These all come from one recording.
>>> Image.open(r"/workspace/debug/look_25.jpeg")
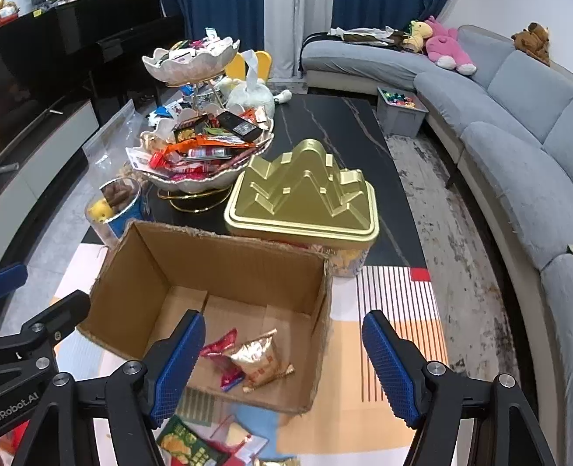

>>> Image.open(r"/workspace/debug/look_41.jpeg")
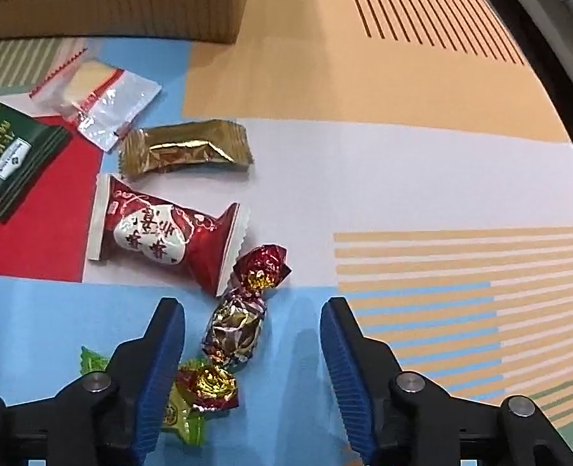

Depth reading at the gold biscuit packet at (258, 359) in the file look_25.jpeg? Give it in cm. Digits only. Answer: 27.2
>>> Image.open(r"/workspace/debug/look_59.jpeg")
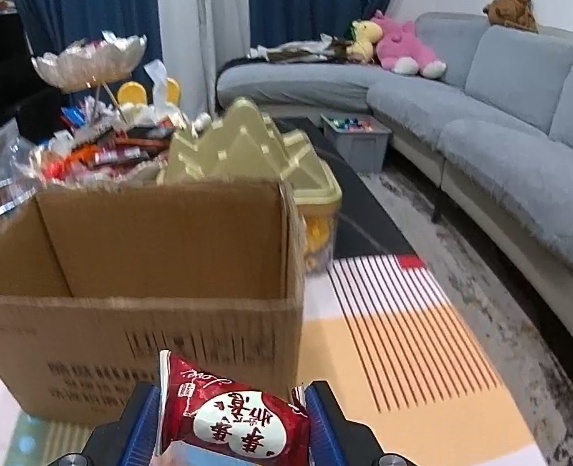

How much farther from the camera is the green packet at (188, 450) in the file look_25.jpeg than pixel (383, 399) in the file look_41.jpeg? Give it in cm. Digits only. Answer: 15.6
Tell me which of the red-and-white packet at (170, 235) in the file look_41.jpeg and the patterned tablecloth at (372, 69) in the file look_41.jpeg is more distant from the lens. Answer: patterned tablecloth
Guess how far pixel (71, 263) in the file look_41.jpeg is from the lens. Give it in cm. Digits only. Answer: 14.1
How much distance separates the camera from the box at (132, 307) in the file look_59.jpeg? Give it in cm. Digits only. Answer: 18.0
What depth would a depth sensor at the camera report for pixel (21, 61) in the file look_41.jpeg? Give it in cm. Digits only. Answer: 17.9
